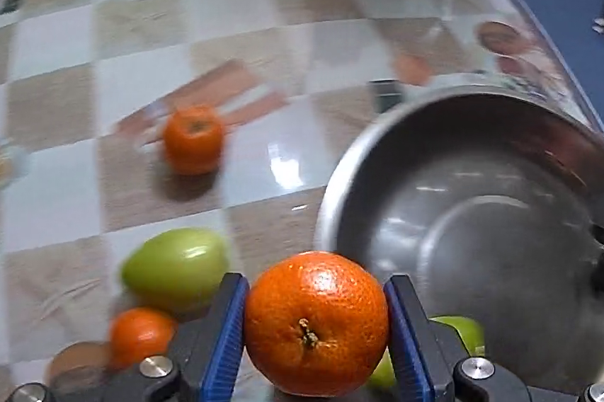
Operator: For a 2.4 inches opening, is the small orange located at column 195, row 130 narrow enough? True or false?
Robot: True.
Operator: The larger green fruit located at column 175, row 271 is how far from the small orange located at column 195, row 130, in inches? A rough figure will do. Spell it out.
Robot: Three inches.
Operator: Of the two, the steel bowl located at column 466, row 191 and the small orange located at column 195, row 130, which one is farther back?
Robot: The steel bowl.
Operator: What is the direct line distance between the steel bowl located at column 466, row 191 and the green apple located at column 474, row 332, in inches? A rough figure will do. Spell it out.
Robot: Four inches.
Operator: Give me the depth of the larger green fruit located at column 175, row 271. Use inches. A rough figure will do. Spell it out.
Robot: Seven inches.
